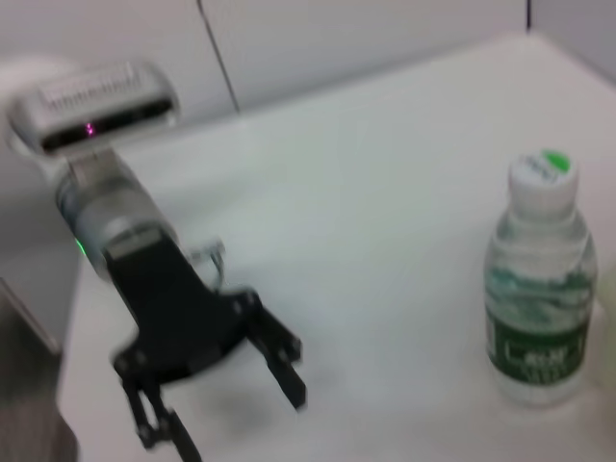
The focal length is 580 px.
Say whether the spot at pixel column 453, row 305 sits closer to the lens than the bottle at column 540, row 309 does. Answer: no
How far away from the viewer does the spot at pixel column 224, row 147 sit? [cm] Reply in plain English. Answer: Around 70.2 centimetres.
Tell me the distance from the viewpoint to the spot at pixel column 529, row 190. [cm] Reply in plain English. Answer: Its depth is about 27.5 centimetres.
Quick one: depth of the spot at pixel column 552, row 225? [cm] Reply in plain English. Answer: 29.0 centimetres.
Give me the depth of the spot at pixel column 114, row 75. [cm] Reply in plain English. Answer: The spot at pixel column 114, row 75 sits about 35.5 centimetres away.
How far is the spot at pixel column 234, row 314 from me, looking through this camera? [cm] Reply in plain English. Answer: 31.3 centimetres or so.
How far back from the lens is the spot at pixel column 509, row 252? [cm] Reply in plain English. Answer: Approximately 30.7 centimetres.
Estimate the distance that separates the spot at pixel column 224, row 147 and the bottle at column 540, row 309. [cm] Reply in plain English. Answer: Best guess: 47.3 centimetres.
